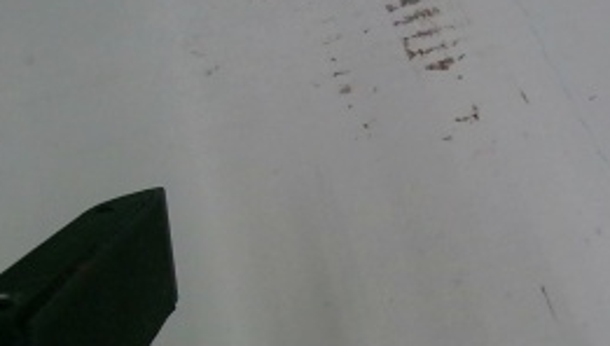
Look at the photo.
Along the camera's optical axis, how much farther is the spot at pixel column 272, row 61 than the spot at pixel column 139, row 227? Give it in inches. Number only.

7.1

Would the spot at pixel column 148, row 298 be farther from the viewpoint than the spot at pixel column 555, row 307?

No

In this picture, how far from the camera is the spot at pixel column 92, row 52? Give it in inches. Number only.

10.5

Check whether the distance from the camera to the spot at pixel column 274, row 291 exceeds 17 inches.

No

depth of the spot at pixel column 571, row 291
Give it in inches. Number only.

8.6

Measure the spot at pixel column 148, row 298 to the spot at pixel column 139, row 227, straight line. Give it in inches. Number only.

0.5

Quick check: how far is the spot at pixel column 571, row 291 from the spot at pixel column 92, row 52? Give it in inches. Number only.

10.1

